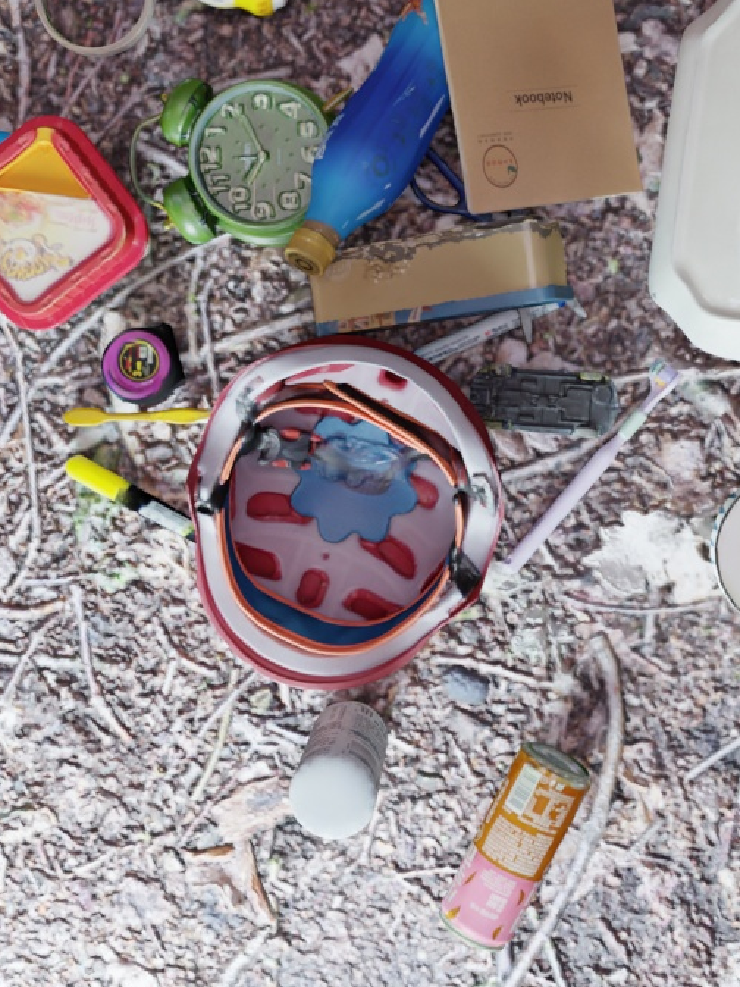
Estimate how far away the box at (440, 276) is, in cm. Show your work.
Opposite edges: (311, 294), (565, 257)
Real span across the line of sight: about 17.4 cm
Span in the image = sqrt((565 - 311)^2 + (294 - 257)^2) = 257 px
Focal length: about 1350 px
Depth = focal length * real span / span in the image = 1350 * 17.4 / 257 = 91.4 cm
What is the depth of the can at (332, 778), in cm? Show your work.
Opposite edges: (351, 699), (323, 839)
Real span across the line of sight: about 10.0 cm
Span in the image = sqrt((351 - 323)^2 + (839 - 699)^2) = 143 px
Depth = focal length * real span / span in the image = 1350 * 10.0 / 143 = 94.4 cm
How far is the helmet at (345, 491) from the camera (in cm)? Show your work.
Opposite edges: (343, 336), (343, 689)
Real span across the line of sight: about 24.3 cm
Span in the image = 689 - 336 = 353 px
Depth = focal length * real span / span in the image = 1350 * 24.3 / 353 = 92.9 cm
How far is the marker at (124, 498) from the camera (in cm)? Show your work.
Opposite edges: (66, 461), (194, 531)
Real span across the line of sight: about 10.9 cm
Span in the image = sqrt((194 - 66)^2 + (531 - 461)^2) = 146 px
Depth = focal length * real span / span in the image = 1350 * 10.9 / 146 = 100.8 cm
